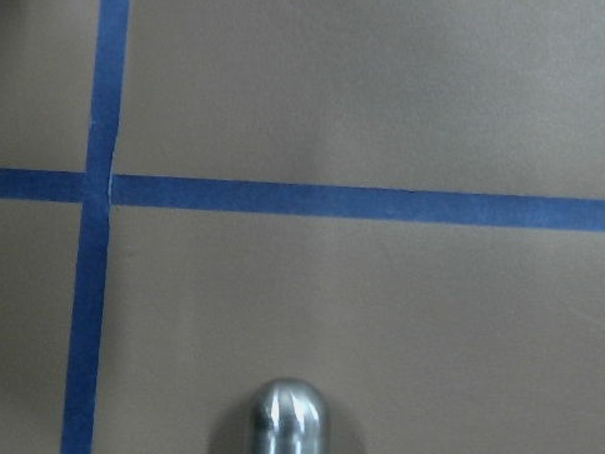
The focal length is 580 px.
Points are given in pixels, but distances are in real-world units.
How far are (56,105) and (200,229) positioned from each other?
6.2 centimetres

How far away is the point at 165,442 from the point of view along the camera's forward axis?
178mm

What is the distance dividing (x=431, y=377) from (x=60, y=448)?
0.115 m

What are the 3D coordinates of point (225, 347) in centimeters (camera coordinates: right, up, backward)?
(-2.4, -3.7, -17.9)

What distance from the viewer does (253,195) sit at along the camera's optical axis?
0.182m

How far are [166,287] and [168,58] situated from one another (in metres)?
0.073

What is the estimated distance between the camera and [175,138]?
0.601 ft

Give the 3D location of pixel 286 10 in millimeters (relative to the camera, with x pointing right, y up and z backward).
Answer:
(-5, 69, -185)

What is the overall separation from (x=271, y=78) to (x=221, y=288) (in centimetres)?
6.8

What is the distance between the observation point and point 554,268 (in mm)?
178

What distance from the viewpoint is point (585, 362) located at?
176 mm

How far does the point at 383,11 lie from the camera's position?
18.4cm

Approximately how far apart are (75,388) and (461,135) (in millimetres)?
143

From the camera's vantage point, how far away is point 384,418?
176 mm

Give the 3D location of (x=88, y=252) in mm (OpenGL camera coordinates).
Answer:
(-68, -8, -182)

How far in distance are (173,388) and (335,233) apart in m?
0.069

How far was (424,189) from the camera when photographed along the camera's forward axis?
0.180 m

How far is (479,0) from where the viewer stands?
0.601ft

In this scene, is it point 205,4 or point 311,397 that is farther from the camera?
point 205,4
